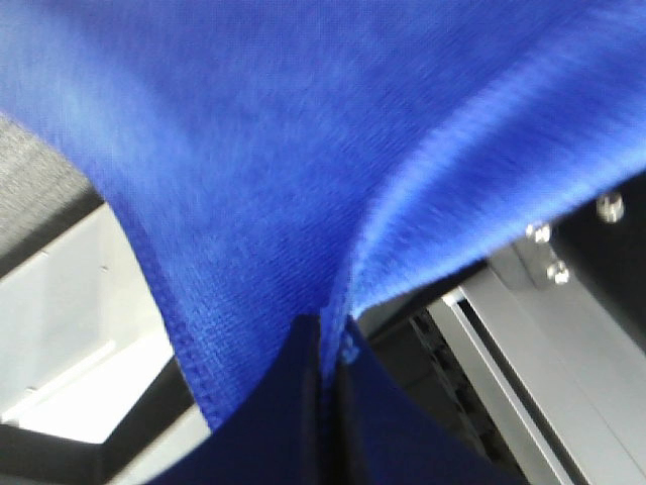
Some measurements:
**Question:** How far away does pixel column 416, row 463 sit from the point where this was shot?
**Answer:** I'd estimate 6.3 centimeters.

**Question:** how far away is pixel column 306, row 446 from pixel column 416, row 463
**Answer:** Close to 1.5 centimeters.

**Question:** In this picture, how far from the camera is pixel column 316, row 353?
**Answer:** Somewhere near 9.7 centimeters.

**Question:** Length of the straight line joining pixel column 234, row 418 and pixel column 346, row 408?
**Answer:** Best guess: 1.7 centimeters.

